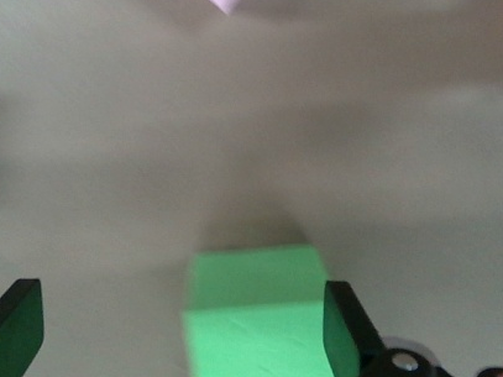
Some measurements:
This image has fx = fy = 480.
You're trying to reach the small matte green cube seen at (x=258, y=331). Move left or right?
right
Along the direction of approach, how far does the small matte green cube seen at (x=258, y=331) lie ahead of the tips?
0.025 metres
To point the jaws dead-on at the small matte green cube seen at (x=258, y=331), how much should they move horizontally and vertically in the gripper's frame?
right 0.029 metres and down 0.022 metres
